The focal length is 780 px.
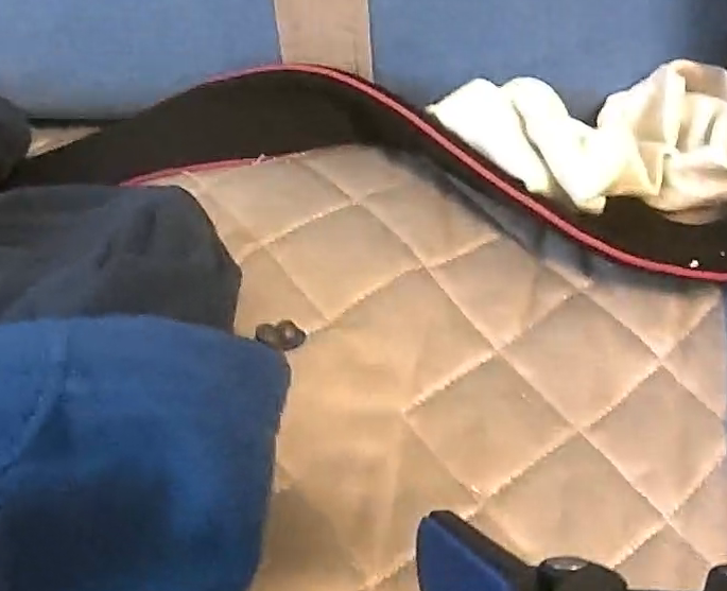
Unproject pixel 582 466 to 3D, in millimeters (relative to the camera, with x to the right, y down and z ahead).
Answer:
(76, 56, 257)

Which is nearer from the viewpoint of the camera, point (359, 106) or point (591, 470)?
point (591, 470)

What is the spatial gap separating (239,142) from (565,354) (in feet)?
0.559

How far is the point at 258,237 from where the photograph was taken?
12.40 inches

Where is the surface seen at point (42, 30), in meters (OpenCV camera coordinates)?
(-0.153, -0.134, 0.351)

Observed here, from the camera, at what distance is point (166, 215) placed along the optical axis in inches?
10.55

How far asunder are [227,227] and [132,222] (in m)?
0.057

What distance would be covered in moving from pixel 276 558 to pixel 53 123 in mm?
273

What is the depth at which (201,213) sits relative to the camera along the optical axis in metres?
0.270

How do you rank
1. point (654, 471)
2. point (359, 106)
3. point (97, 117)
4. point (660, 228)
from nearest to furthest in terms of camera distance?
point (654, 471)
point (660, 228)
point (359, 106)
point (97, 117)

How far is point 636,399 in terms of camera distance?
0.891ft

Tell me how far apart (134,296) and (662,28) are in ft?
0.786

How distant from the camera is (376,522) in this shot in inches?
9.77

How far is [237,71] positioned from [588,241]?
17.3 cm

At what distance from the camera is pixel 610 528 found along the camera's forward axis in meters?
0.242

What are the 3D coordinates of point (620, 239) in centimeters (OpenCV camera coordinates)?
(9.7, -2.1, 28.6)

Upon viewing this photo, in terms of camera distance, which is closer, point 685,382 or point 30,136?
point 685,382

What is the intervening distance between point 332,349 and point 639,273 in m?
0.128

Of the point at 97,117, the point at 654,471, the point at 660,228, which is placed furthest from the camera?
the point at 97,117

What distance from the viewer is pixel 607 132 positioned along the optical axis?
0.304 m

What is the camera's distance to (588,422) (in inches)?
10.53

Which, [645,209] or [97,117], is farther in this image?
[97,117]

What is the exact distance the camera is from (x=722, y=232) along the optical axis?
0.284 meters
